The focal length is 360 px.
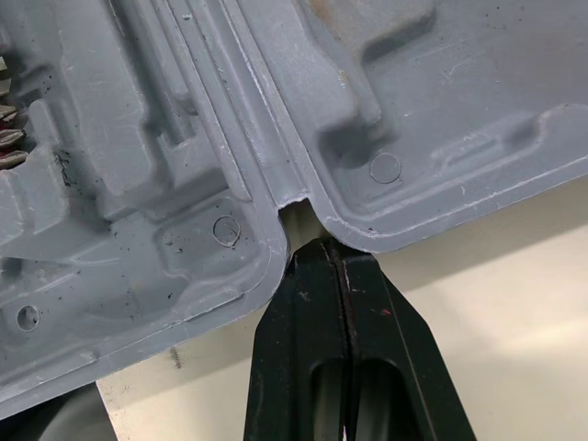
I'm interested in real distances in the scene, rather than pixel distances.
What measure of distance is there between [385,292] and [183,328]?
4.9 centimetres

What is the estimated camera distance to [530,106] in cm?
8.8

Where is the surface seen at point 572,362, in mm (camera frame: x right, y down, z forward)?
(70, 35, 89)

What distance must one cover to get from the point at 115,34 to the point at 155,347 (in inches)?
3.45

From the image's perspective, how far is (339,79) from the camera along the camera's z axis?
89 millimetres

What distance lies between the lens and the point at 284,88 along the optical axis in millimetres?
90

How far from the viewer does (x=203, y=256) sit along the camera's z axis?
0.325ft

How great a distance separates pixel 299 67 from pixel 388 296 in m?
0.060

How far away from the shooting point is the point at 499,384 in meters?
0.091

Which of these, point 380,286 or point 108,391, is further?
point 108,391

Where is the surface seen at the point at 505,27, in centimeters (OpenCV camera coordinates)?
(5.4, -5.0, 9.1)

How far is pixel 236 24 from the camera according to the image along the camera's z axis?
92mm

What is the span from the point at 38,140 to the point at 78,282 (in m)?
0.046

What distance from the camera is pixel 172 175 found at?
98 millimetres

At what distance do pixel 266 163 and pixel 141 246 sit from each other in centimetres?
4.7

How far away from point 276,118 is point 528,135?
59mm

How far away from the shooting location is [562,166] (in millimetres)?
75

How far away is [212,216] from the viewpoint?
9.9cm

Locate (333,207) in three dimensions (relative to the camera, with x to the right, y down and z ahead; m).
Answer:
(0.009, -0.003, 0.082)

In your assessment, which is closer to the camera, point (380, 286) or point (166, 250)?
point (380, 286)
